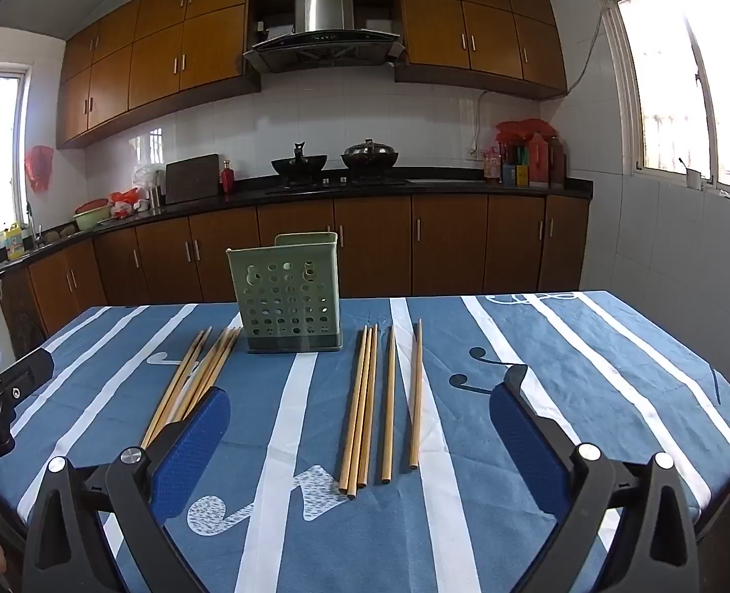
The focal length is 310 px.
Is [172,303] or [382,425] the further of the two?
[172,303]

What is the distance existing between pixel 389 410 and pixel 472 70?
6.264ft

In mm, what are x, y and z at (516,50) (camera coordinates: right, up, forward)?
(948, 1531, 1329)

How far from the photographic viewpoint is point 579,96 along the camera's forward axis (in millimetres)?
1338

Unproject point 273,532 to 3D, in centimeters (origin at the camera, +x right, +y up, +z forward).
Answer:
(-6.6, -17.1, 17.3)

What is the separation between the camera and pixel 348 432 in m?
0.266

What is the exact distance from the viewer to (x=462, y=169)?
1969 mm

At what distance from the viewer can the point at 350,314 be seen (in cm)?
50.6

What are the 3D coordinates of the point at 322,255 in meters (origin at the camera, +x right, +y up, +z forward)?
(-0.048, 0.047, 0.355)

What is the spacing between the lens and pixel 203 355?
0.397 meters

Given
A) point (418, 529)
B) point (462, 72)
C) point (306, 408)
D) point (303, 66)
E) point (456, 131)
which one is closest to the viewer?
point (418, 529)

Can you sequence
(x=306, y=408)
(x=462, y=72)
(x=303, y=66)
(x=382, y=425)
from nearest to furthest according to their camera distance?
1. (x=382, y=425)
2. (x=306, y=408)
3. (x=462, y=72)
4. (x=303, y=66)

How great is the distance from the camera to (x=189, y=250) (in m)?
1.472

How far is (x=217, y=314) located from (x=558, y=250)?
1.838 m

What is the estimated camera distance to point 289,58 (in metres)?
1.427

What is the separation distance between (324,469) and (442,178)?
2074 millimetres

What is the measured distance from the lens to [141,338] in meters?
0.436

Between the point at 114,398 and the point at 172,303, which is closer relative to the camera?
the point at 114,398

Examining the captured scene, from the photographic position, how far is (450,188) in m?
1.474

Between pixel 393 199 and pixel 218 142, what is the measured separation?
1.298 meters

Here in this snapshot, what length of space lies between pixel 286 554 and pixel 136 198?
95.88 inches

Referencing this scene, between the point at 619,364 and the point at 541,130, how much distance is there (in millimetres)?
1974

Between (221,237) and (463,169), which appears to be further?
(463,169)
